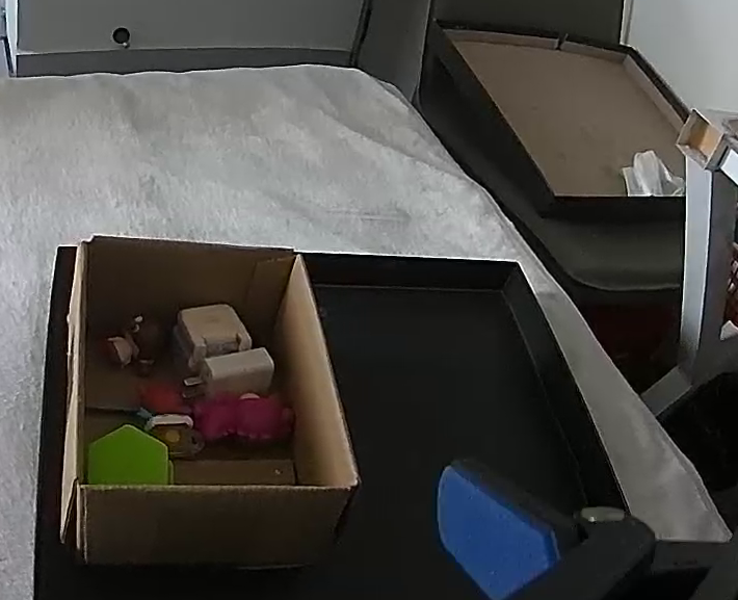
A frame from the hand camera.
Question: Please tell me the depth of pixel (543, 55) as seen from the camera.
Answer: Around 1.089 m.

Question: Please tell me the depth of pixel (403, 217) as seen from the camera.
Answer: Around 0.768 m.

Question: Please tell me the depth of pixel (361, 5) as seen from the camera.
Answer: Around 1.930 m.

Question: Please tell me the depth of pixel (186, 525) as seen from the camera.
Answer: Around 0.379 m.

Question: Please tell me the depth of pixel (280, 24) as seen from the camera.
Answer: Around 1.868 m.

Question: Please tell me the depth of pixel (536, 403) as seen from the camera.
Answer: Around 0.612 m.

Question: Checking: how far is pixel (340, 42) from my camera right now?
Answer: Around 1.979 m.

